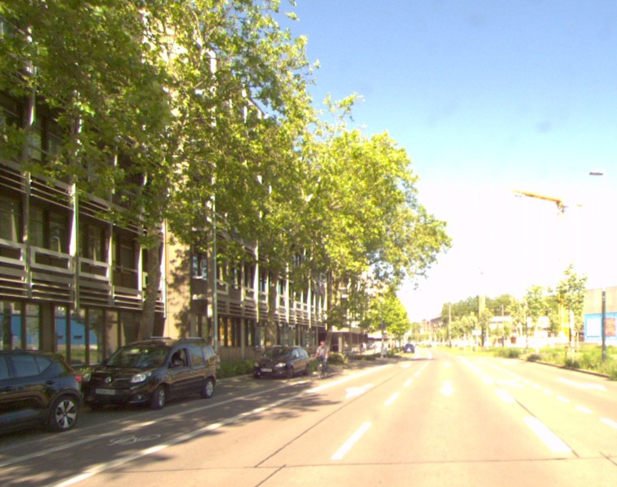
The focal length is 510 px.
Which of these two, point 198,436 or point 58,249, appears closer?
point 198,436

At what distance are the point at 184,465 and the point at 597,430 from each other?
681 centimetres

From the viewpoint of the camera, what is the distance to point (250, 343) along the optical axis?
40446mm

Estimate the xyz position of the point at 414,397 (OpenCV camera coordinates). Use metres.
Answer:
(3.09, 4.47, 14.44)

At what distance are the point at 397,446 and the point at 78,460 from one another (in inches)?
198

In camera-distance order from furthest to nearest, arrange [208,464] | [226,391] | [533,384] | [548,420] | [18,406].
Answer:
[226,391], [533,384], [18,406], [548,420], [208,464]

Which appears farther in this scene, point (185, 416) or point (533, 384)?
point (533, 384)

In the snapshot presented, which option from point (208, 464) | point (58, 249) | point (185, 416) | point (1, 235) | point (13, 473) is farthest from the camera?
point (58, 249)

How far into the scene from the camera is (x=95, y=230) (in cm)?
2995

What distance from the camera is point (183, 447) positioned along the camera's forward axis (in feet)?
30.3

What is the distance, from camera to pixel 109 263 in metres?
28.3

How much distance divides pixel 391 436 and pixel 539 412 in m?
3.97

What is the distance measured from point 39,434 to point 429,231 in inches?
1192

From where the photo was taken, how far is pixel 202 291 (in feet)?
110

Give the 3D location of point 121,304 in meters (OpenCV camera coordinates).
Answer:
(-9.33, 3.44, 30.62)

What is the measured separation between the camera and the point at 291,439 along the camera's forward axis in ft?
29.8

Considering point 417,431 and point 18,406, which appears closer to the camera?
point 417,431

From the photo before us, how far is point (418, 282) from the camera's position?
39053 millimetres

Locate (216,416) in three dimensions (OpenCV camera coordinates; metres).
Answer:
(-2.14, 4.23, 12.99)

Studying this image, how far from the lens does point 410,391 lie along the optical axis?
16338mm

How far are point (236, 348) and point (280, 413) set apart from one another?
25567mm

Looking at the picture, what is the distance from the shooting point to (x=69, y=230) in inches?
1024

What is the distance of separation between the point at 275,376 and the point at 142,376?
1320 centimetres
